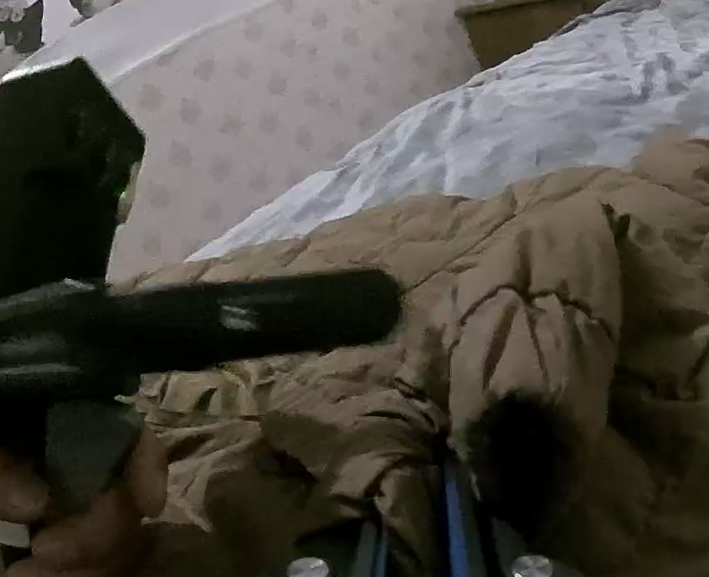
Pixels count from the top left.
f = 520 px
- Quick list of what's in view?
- Brown quilted fabric, white sheet, patterned pale surface, dark handheld object, part of a hand
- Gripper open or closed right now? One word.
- Open
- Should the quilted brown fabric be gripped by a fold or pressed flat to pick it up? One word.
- Fold
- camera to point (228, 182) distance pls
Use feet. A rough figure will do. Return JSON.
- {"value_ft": 5}
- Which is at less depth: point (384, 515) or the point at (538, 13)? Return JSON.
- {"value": "point (384, 515)"}
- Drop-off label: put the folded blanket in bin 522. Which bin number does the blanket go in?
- Bin 522
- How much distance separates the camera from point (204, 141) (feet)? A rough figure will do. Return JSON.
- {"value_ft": 5}
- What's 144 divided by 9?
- 16
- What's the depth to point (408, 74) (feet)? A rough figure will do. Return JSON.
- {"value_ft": 6}
